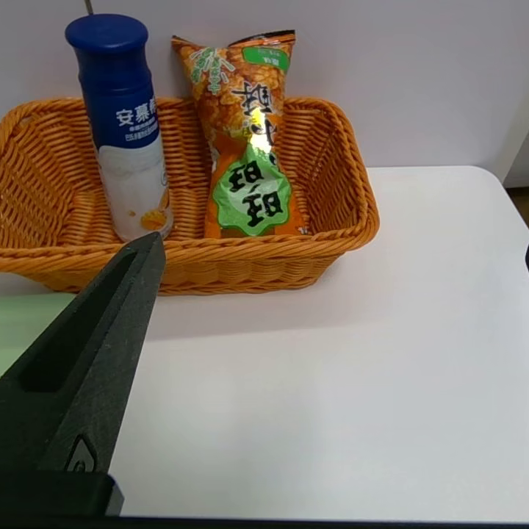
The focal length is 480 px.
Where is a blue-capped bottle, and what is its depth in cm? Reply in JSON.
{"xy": [123, 132], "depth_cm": 32.5}
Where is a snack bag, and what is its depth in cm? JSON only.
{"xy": [249, 139], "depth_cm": 36.6}
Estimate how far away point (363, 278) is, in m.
0.428
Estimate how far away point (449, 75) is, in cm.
45.7
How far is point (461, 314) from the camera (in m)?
0.409
